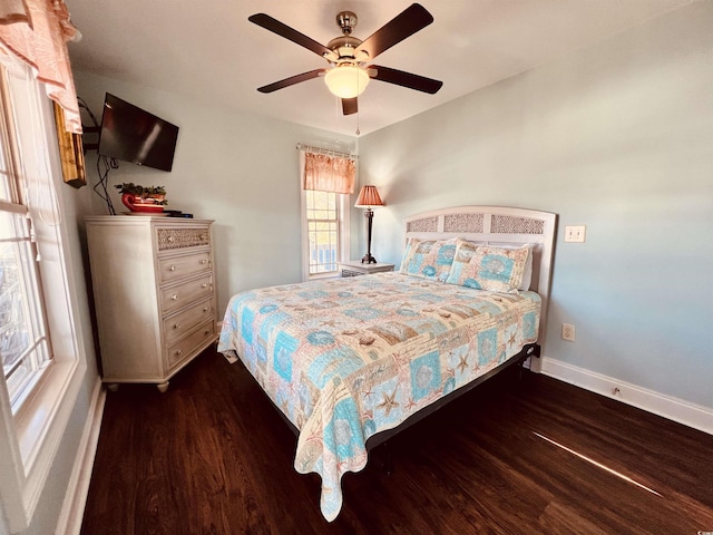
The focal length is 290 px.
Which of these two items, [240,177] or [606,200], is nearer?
[606,200]

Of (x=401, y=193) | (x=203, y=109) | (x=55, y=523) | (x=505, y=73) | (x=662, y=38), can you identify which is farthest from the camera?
(x=401, y=193)

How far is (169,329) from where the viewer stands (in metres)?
2.23

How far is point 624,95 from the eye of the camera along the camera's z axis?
1.94m

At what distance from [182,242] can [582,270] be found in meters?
3.16

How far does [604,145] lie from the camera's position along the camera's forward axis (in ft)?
6.75

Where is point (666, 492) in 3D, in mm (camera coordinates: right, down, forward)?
(1435, 1038, 1350)

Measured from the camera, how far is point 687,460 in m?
1.52

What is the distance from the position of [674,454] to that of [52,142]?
3.73 m

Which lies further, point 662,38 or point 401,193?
point 401,193

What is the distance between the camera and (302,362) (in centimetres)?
125

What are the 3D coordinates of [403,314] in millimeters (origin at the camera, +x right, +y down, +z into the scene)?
(270, 270, 1667)

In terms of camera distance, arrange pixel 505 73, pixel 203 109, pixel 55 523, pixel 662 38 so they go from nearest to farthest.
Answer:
pixel 55 523
pixel 662 38
pixel 505 73
pixel 203 109

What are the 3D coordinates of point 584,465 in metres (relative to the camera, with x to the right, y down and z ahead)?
(1.18, 1.02, 1.51)

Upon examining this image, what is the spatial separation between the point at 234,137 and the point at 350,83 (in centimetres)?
196

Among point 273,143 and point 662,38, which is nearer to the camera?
point 662,38

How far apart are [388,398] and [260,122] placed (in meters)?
3.25

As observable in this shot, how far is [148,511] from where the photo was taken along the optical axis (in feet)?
4.14

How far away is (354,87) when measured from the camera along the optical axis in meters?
1.75

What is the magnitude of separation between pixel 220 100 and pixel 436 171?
2337 millimetres

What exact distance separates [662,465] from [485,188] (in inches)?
86.3

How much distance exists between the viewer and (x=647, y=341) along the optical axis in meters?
1.95

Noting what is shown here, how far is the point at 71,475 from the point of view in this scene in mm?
1299
